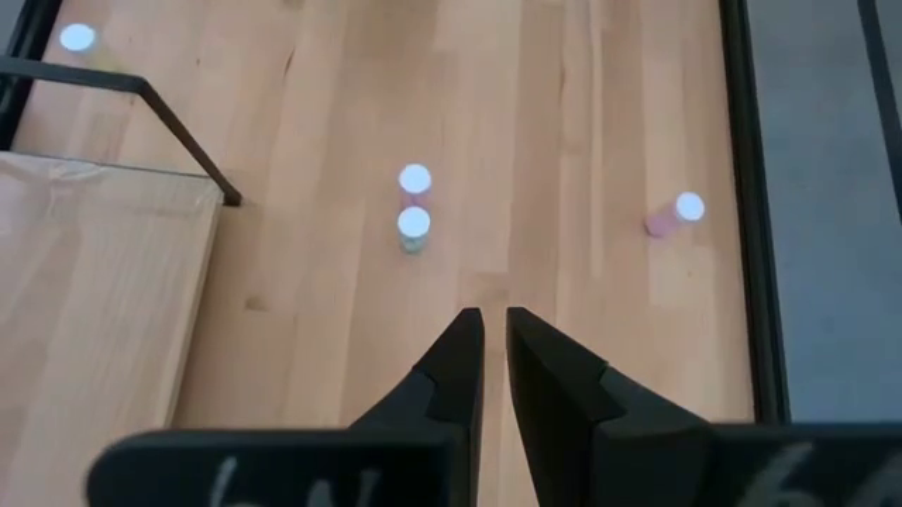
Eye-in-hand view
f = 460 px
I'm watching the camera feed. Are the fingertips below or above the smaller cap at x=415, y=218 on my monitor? Below.
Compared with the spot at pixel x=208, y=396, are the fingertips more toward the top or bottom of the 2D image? Top.
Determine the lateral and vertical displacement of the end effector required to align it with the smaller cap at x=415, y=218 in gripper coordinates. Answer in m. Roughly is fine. Left by 0.04 metres, down by 0.05 metres.
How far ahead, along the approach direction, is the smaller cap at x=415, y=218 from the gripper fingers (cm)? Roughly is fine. 27 centimetres.
